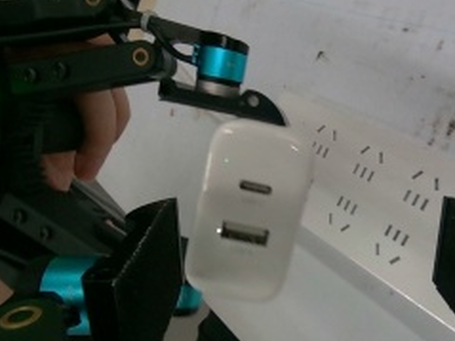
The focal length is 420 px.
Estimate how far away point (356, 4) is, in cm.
33.5
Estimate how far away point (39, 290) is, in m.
0.073
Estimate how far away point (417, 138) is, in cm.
28.8
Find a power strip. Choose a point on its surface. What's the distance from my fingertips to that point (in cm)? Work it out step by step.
Where the fingertips would meet: pixel (298, 227), depth ≈ 11.2 cm
Power strip: pixel (385, 178), depth ≈ 27.1 cm
Forward = object depth - fingertip depth = 27.1 - 11.2 = 15.9 cm
Right of the fingertips ≈ 6.9 cm
Down from the fingertips ≈ -2.3 cm
Straight-line distance = √(forward² + right² + down²) = √(15.9² + 6.9² + (-2.3)²) = 17.5 cm
